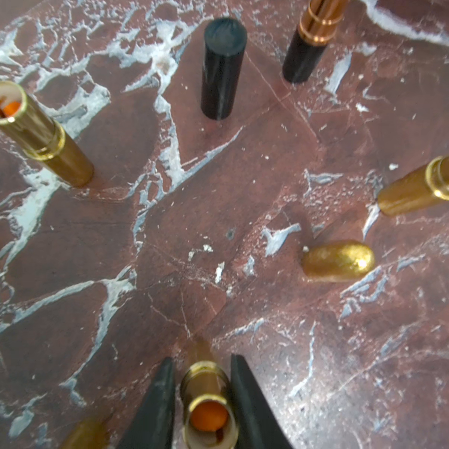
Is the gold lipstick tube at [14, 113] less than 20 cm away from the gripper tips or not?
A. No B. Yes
B
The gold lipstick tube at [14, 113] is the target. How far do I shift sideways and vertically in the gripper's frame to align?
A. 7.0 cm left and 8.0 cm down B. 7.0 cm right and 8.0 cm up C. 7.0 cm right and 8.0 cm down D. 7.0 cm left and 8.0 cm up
D
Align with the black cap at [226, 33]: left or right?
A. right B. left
A
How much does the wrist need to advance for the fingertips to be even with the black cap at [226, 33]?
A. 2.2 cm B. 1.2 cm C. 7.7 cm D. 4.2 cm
C
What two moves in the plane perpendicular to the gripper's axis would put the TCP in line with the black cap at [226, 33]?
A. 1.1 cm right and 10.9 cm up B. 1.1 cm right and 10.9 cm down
A
